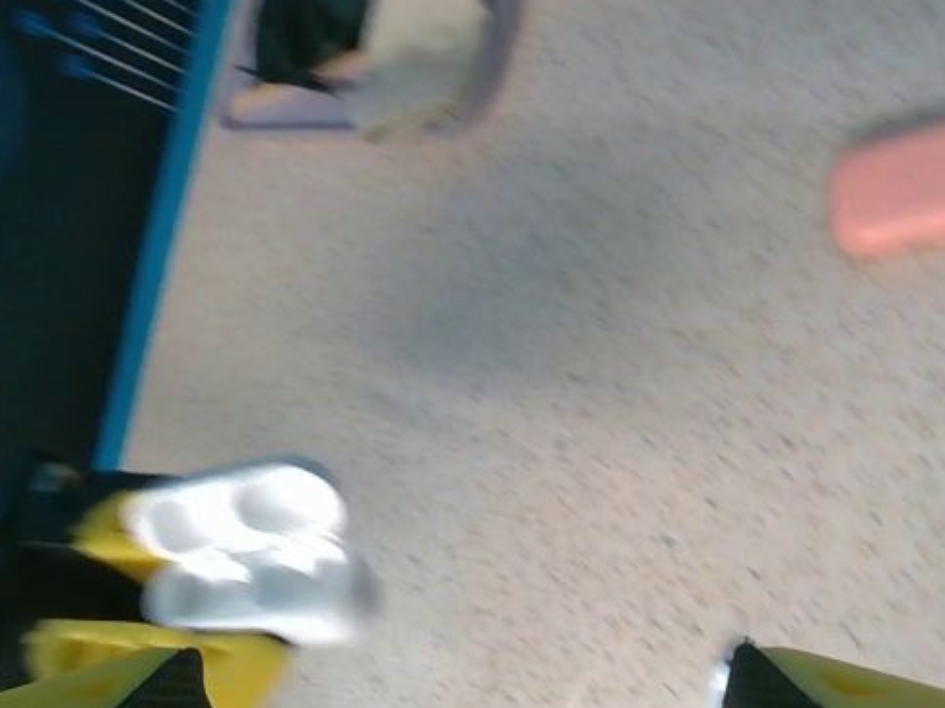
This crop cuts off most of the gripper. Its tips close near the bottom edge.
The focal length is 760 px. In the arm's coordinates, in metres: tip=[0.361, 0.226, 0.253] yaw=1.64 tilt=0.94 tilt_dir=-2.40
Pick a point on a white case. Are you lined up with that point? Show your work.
White case: pixel (249, 547)
Where the gripper would land if lowered vertically: (902, 607)
Offset right in the picture ≈ -0.104 m
Offset up in the picture ≈ 0.021 m
Picture right, in the arm's axes = (cos(yaw), sin(yaw)) = (cos(1.64), sin(1.64)) = (-0.069, 0.998)
Picture up, in the arm's axes = (-sin(yaw), cos(yaw)) = (-0.998, -0.069)
Move = offset right × picture right + offset up × picture up = -0.104 × (-0.069, 0.998) + 0.021 × (-0.998, -0.069) = (-0.014, -0.105) m
Goal = tip + move = (0.361, 0.226) + (-0.014, -0.105) = (0.347, 0.121) m
Length of the move = √((-0.014)² + (-0.105)²) = 0.106 m
Lined up (within 0.02 m)? 0.106 ≥ 0.02, so no
